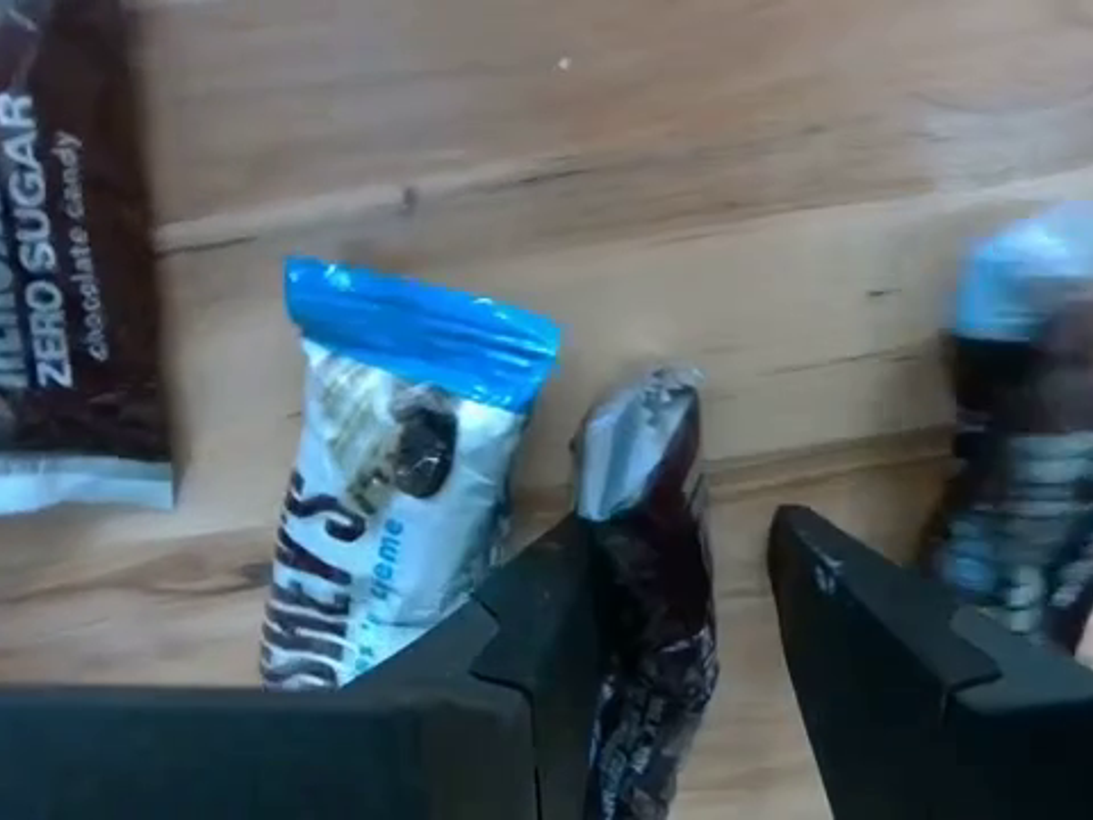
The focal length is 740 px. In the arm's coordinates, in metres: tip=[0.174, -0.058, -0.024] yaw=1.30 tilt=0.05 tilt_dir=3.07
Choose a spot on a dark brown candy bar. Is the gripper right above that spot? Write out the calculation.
Dark brown candy bar: pixel (33, 431)
Where the gripper would land: (701, 544)
Error right in the image: about -0.082 m
Error up in the image: about 0.024 m
Image right, in the arm's axes = (cos(yaw), sin(yaw)) = (cos(1.30), sin(1.30)) = (0.267, 0.964)
Image up, in the arm's axes = (-sin(yaw), cos(yaw)) = (-0.964, 0.267)
Move = error right * image right + error up * image up = -0.082 * (0.267, 0.964) + 0.024 * (-0.964, 0.267) = (-0.045, -0.073) m
Target = tip + move = (0.174, -0.058) + (-0.045, -0.073) = (0.129, -0.131) m
Distance to move = sqrt((-0.045)^2 + (-0.073)^2) = 0.086 m
Lined up (within 0.02 m)? 0.086 >= 0.02, so no
